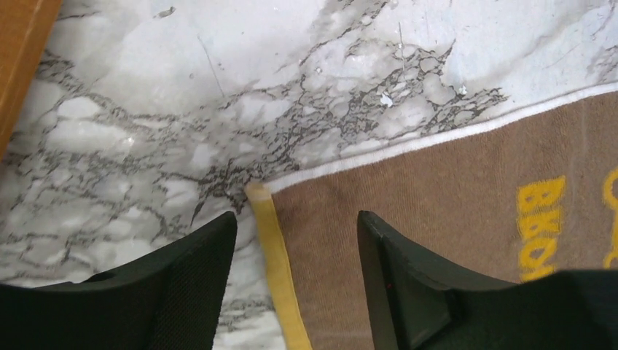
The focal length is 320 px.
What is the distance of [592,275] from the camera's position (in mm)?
34

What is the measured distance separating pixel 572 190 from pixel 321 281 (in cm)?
21.4

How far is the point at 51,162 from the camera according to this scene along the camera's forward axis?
0.153 metres

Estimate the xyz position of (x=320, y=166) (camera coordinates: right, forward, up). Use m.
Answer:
(0.005, 0.190, 0.007)

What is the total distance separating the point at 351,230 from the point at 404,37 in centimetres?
12.3

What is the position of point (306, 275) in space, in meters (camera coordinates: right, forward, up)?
(-0.004, 0.204, -0.062)

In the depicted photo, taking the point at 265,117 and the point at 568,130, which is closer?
the point at 265,117

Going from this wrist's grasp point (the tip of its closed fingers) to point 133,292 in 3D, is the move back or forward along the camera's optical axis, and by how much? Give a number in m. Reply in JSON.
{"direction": "back", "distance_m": 0.085}

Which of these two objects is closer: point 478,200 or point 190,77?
point 190,77

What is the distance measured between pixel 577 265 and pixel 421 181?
18.5 centimetres

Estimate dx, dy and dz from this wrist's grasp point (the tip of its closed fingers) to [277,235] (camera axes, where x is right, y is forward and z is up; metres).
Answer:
(-0.014, 0.043, -0.016)

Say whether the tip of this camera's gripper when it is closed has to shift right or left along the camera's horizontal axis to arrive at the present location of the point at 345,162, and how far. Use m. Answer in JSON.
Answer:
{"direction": "right", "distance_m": 0.028}

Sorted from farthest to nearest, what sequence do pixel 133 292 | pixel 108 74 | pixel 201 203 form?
pixel 201 203
pixel 108 74
pixel 133 292

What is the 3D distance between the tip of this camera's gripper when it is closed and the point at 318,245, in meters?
0.058

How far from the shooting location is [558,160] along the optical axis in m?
0.239

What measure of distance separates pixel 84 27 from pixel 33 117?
48 mm

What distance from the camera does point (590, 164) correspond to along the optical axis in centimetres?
24.9

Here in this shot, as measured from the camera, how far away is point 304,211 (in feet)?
0.636

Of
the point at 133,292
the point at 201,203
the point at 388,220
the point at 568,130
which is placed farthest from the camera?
the point at 568,130

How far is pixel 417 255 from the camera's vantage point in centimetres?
9.2

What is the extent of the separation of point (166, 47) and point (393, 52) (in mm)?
125

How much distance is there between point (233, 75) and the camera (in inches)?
6.56

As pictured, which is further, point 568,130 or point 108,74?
point 568,130

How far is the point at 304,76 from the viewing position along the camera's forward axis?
0.579 feet

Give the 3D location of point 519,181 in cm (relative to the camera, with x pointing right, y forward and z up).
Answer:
(15.5, 23.3, -0.2)

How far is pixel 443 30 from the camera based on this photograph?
192 millimetres

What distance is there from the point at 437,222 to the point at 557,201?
0.358 ft
